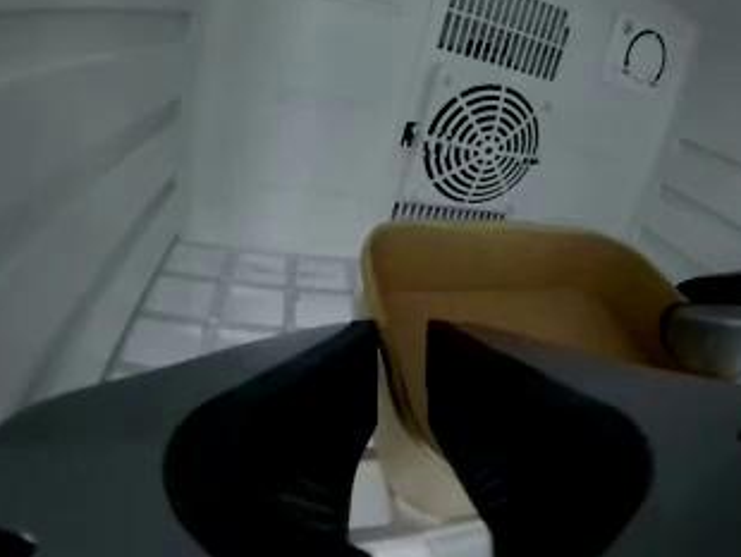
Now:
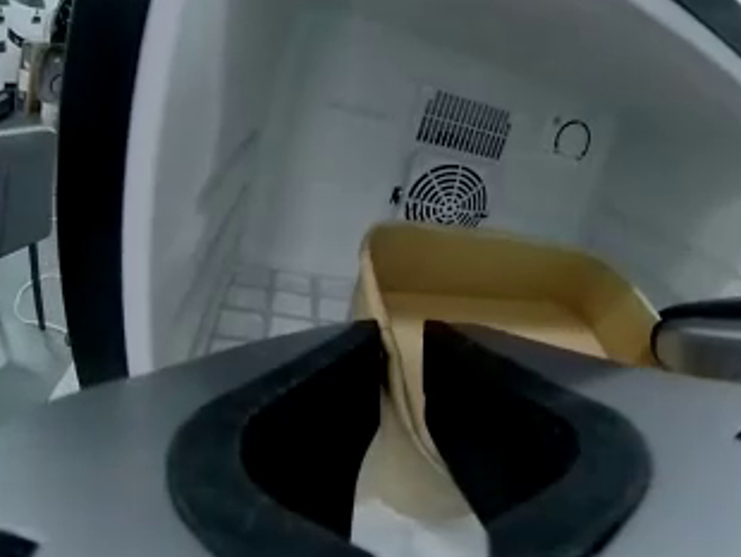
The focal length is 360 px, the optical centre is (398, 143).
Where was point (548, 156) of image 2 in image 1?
[616, 78]
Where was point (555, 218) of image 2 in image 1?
[621, 165]
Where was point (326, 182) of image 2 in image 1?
[305, 113]
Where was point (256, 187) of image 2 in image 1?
[200, 123]
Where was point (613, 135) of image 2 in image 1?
[690, 55]
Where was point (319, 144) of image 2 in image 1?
[291, 52]
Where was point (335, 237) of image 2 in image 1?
[323, 194]
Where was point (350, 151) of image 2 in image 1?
[339, 63]
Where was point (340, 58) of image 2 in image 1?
out of view
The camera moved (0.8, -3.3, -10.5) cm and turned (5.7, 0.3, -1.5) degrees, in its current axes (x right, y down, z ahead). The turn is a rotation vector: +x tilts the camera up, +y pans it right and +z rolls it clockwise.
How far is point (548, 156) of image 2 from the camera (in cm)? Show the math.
Match in image 1: (616, 78)
Lens distortion: too large to triangulate
Depth by eye ≈ 34.9 cm
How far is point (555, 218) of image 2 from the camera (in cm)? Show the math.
Match in image 1: (621, 165)
Lens distortion: too large to triangulate
Depth by eye ≈ 36.9 cm
